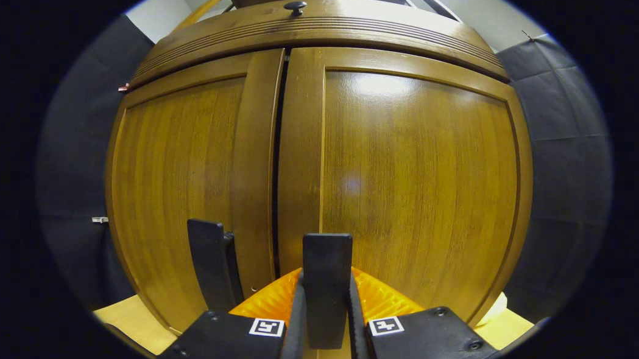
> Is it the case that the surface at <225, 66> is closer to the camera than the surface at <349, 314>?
No
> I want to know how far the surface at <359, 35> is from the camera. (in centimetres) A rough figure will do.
14 centimeters
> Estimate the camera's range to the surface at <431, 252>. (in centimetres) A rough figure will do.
13 centimeters
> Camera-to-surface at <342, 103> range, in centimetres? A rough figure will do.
14 centimeters
